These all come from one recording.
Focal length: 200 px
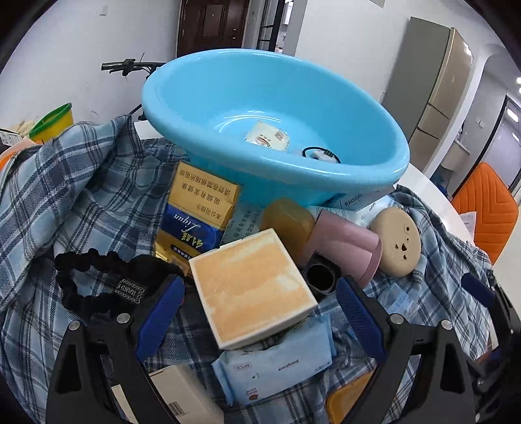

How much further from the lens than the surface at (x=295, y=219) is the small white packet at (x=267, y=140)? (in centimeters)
approximately 10.0 centimeters
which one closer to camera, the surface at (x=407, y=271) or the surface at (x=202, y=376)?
the surface at (x=202, y=376)
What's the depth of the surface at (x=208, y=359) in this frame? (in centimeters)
approximately 11.9 centimeters
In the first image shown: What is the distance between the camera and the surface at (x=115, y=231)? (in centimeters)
approximately 14.8 centimeters
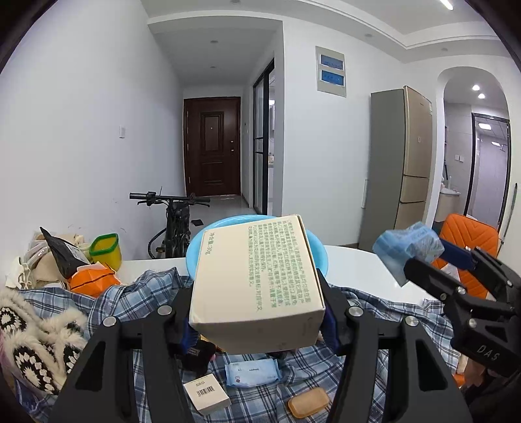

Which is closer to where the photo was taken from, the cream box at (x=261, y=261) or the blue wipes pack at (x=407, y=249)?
the cream box
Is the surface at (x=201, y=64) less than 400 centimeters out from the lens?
yes
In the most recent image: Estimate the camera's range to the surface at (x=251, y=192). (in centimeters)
approximately 355.2 centimeters
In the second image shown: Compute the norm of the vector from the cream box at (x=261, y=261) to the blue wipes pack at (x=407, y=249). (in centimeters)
approximately 10.8 centimeters
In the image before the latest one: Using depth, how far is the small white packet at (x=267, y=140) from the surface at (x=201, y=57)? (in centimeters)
approximately 15.9 centimeters
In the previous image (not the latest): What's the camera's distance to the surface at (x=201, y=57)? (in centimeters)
approximately 20.2 centimeters
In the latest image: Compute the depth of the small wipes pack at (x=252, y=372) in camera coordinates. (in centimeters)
approximately 24.3 centimeters
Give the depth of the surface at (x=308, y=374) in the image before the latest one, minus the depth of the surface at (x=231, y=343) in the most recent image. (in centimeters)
2.4 centimeters
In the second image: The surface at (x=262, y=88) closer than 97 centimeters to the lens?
no
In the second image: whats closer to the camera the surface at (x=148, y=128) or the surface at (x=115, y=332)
the surface at (x=115, y=332)
